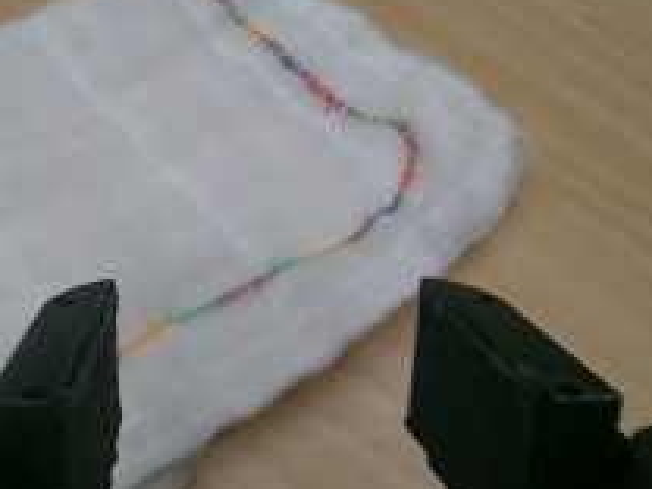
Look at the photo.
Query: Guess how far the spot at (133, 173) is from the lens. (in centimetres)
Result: 18.3 cm.
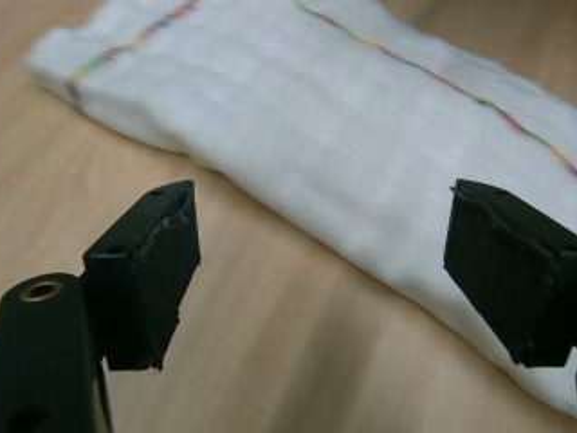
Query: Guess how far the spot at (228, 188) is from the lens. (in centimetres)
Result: 16.3 cm.
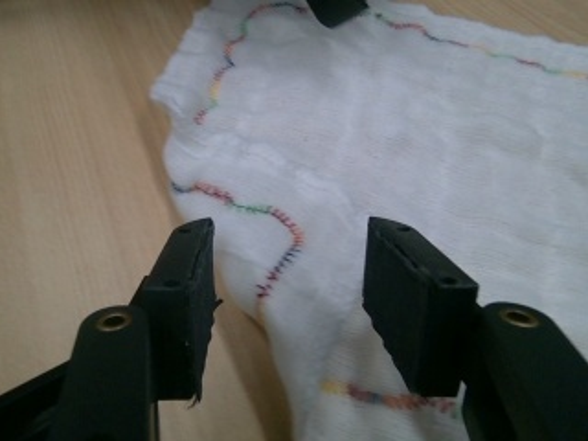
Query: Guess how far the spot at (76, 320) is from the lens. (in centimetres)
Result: 14.3 cm.
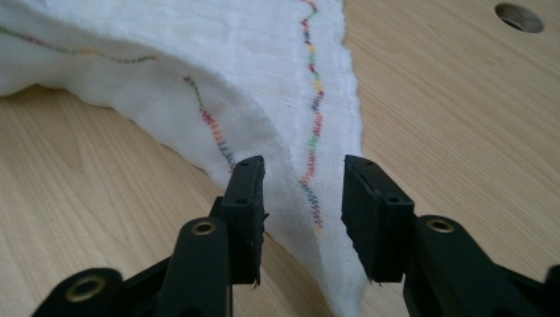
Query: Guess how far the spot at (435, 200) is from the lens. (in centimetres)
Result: 16.9 cm.
